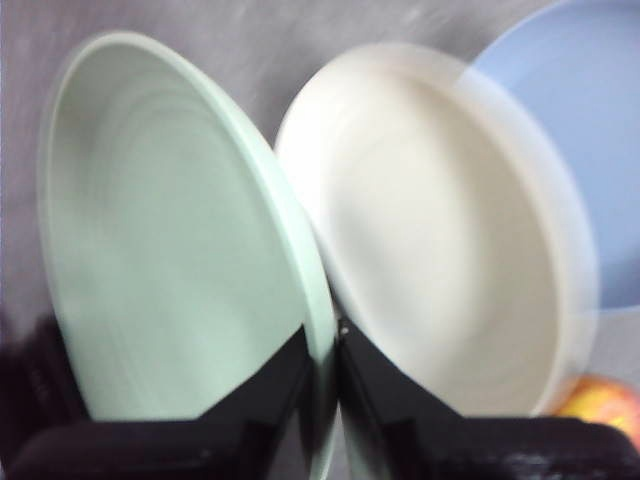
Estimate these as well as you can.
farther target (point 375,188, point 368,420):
point 375,188
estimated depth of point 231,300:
17.5 centimeters
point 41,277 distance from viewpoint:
30.2 centimeters
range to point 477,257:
21.2 centimeters
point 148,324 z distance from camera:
21.4 centimeters
